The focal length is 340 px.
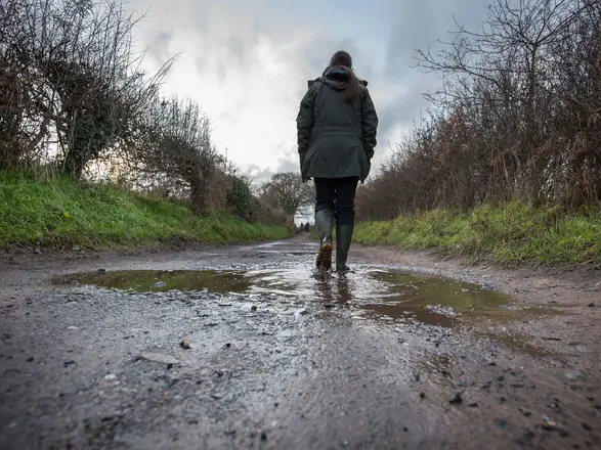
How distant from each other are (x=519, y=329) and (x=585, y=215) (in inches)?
124

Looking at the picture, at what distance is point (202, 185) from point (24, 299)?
38.9 feet

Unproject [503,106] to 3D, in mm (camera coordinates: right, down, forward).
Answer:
(3534, -2060, 5922)

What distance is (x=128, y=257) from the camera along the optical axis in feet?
17.0

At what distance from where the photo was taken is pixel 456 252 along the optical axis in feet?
16.6

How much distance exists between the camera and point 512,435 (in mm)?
769

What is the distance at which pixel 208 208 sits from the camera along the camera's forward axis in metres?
14.1

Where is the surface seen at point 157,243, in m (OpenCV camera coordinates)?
(-2.82, 0.37, 6.78)

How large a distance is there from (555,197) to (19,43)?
873 centimetres

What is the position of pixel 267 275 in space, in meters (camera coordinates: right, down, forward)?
(-0.32, 0.50, 3.38)

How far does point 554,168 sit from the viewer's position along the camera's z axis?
173 inches

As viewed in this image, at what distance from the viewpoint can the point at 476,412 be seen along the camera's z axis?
2.82 ft

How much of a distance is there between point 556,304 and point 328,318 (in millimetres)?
1530

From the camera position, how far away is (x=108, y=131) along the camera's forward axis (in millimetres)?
7830

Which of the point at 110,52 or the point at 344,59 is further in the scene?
the point at 110,52

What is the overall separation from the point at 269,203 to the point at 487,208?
40.8 metres

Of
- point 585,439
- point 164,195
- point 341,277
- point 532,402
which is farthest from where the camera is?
point 164,195

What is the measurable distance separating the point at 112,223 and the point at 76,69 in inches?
138

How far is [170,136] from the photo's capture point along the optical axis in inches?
491

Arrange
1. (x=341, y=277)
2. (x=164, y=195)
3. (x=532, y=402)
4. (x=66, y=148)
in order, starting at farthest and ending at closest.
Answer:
(x=164, y=195)
(x=66, y=148)
(x=341, y=277)
(x=532, y=402)

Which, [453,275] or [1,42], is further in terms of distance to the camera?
[1,42]

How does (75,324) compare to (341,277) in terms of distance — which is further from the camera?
(341,277)

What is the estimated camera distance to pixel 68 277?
296cm
